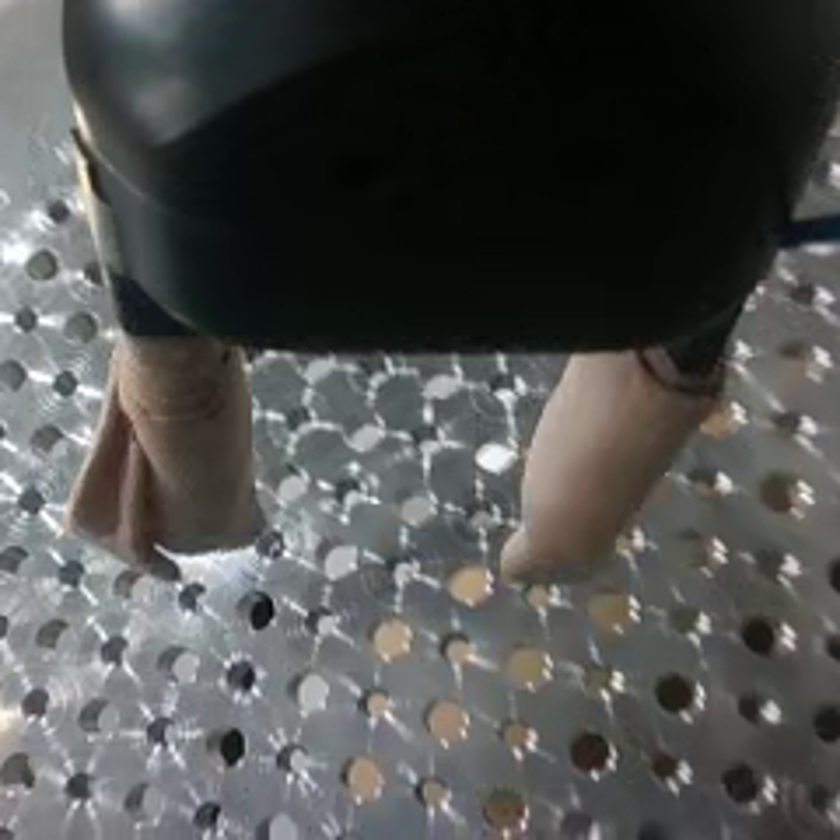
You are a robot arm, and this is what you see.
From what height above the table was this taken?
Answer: It's 8.5 in up.
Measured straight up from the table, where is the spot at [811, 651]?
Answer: It's 0.0 in up.
